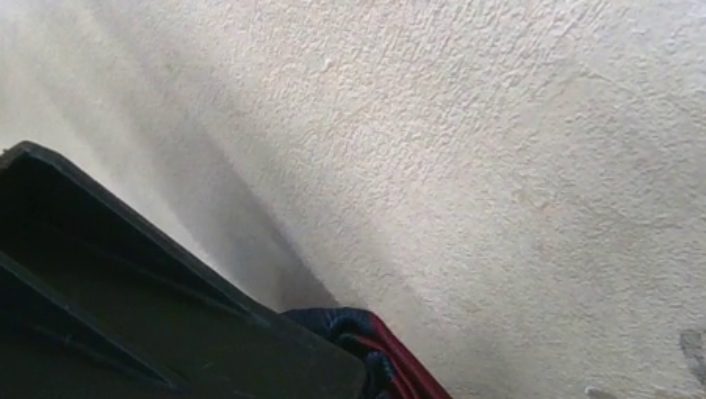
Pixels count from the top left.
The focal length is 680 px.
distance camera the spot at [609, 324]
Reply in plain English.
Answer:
Around 9.8cm.
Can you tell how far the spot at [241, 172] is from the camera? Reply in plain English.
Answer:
About 16.4cm from the camera.
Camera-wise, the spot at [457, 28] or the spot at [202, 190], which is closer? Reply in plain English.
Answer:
It looks like the spot at [457, 28] is nearer.
